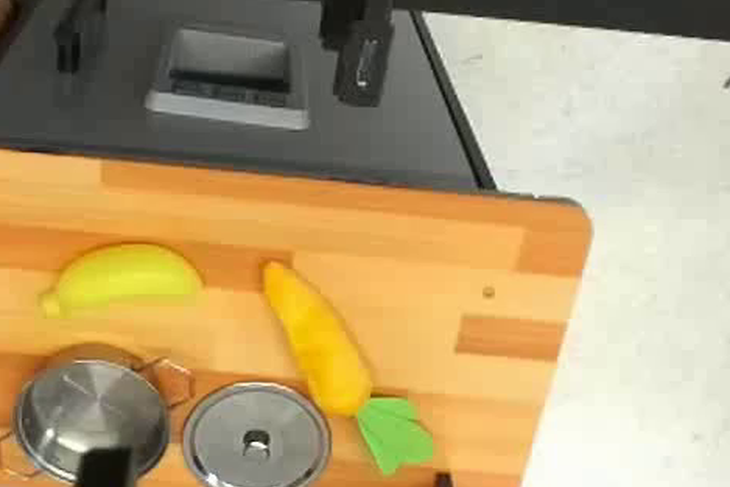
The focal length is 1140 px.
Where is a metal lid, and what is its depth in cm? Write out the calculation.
Location: (254, 436)
Edges: (184, 441), (330, 441)
Size in pixels = 330 - 184 = 146 px
Real size ≈ 9.6 cm
Depth = focal length · real size / size in pixels = 1140 · 9.6 / 146 = 75.0 cm
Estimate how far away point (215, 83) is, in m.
0.785
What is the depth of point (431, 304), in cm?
70.0
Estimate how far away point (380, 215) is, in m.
0.671
